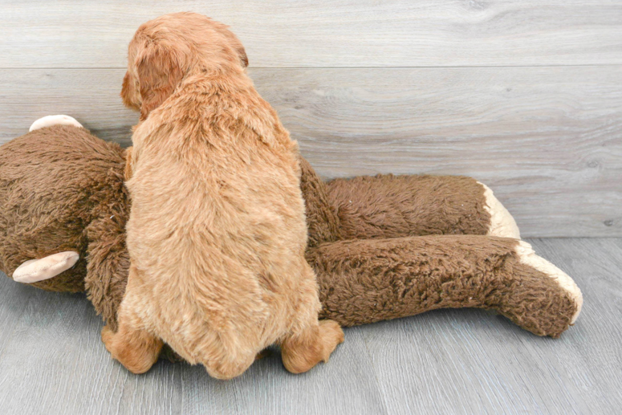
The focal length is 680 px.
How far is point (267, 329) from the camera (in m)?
0.564
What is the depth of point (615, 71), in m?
0.741
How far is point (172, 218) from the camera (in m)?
0.561
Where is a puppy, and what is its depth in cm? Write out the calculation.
Pixel: (211, 212)
Edge pixels: (182, 13), (237, 372)
Size in pixels = √((237 - 182)² + (372 - 13)²) = 363 px
Real size ≈ 30.7 cm
Distance from the camera = focal length × real size / size in pixels = 680 × 30.7 / 363 = 57.5 cm
